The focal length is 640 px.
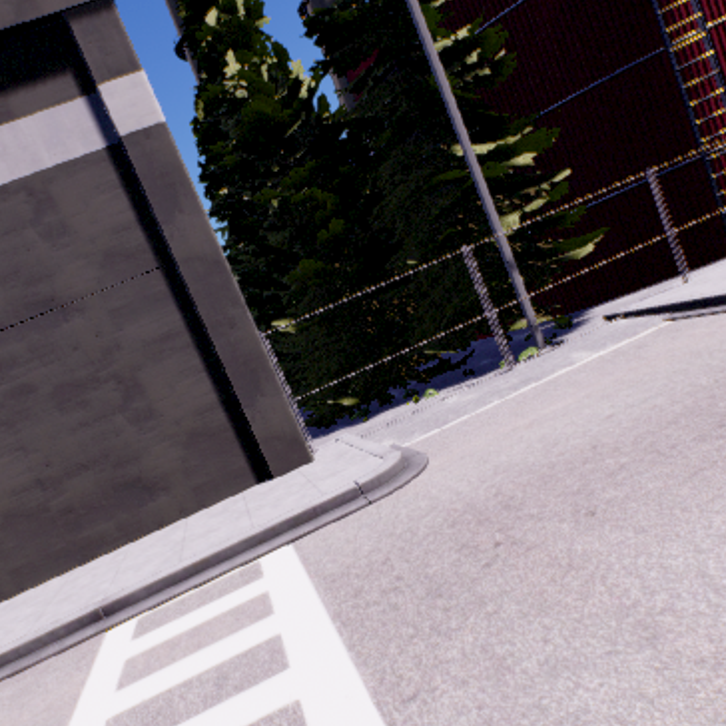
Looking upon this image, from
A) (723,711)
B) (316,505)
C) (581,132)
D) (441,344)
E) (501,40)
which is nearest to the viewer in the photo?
(723,711)

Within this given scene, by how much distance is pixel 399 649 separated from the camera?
200 inches

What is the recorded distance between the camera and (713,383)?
876cm

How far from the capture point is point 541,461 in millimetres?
8380

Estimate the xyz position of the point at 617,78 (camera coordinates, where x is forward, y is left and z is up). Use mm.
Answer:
(19642, -7201, 7964)

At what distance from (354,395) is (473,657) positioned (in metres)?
13.5

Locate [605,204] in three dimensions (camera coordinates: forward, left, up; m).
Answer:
(20.40, -7.29, 4.66)

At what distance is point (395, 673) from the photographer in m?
4.75

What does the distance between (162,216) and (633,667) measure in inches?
463

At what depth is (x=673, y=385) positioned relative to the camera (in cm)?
940

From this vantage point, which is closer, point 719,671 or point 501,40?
point 719,671

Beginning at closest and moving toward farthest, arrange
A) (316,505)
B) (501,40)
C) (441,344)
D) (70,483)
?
(316,505) → (70,483) → (441,344) → (501,40)

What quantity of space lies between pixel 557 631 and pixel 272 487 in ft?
28.3

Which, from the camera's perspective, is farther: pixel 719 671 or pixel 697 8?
pixel 697 8

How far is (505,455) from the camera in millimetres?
9273

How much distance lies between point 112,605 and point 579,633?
7.14 m

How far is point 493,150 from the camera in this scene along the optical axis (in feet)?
59.9

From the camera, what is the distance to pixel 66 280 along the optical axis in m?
12.7

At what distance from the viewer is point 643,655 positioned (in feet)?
12.9

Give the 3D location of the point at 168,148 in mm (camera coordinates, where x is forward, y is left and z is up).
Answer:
(13053, 3910, 4185)

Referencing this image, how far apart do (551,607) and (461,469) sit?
15.2ft

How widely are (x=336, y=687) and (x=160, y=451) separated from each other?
29.7 ft

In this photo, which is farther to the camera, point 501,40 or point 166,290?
point 501,40
